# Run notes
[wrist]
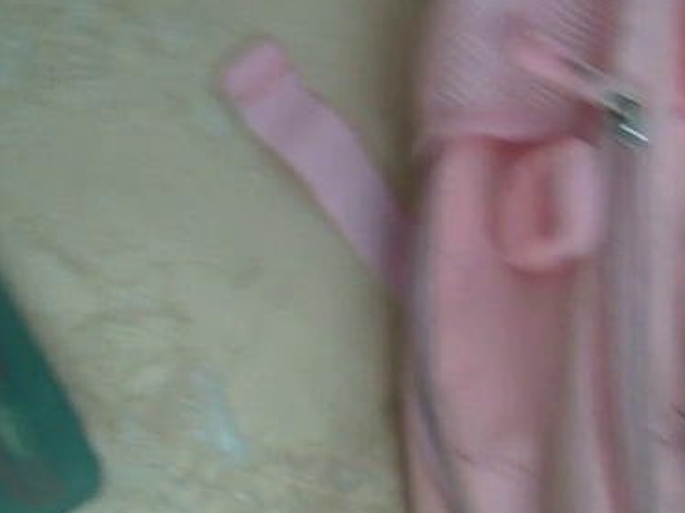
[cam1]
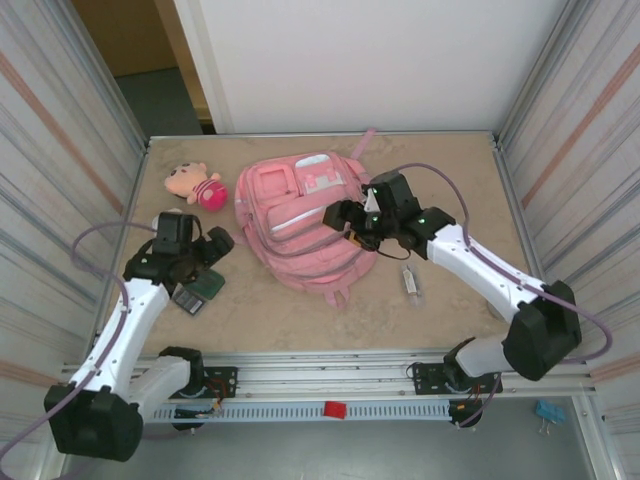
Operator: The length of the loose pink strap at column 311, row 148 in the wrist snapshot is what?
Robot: 83 mm
